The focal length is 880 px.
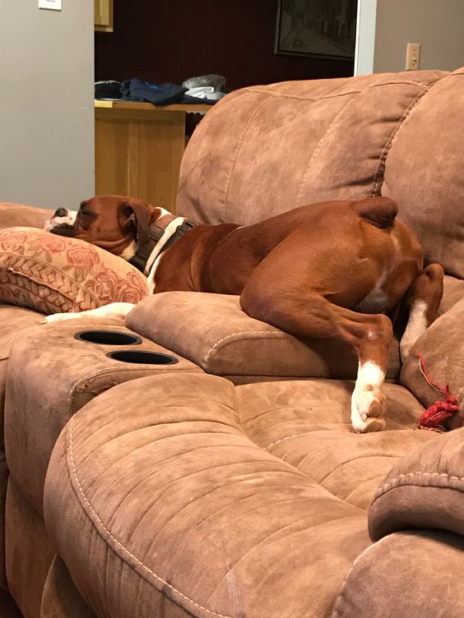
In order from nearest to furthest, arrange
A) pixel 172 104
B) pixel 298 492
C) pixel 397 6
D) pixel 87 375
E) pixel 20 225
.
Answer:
pixel 298 492 → pixel 87 375 → pixel 20 225 → pixel 397 6 → pixel 172 104

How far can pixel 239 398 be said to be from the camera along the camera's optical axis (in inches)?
75.4

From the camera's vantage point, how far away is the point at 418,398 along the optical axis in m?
2.08

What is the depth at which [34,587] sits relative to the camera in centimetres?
195

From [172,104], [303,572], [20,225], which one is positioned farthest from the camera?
[172,104]

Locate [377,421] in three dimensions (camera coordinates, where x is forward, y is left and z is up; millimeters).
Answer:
(1868, -307, -238)

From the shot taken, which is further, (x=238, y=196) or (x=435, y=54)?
(x=435, y=54)

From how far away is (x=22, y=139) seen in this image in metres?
4.82

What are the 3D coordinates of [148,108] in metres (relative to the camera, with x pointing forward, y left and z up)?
(5.91, 0.56, 1.34)

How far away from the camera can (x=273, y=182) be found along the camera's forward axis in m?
2.87

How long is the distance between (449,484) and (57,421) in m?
1.07

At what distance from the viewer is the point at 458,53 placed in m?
4.60

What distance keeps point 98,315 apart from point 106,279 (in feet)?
0.81

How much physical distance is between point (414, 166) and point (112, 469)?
128 cm

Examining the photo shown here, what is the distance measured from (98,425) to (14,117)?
3.50m

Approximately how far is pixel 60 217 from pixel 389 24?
2.04 metres

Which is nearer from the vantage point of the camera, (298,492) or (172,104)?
(298,492)

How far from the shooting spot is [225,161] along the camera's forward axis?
3158 millimetres

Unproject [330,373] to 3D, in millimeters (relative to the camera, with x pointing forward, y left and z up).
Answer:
(2115, -236, -155)

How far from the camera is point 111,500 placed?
4.63ft

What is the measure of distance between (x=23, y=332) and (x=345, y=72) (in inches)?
257

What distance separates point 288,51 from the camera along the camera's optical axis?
781 centimetres
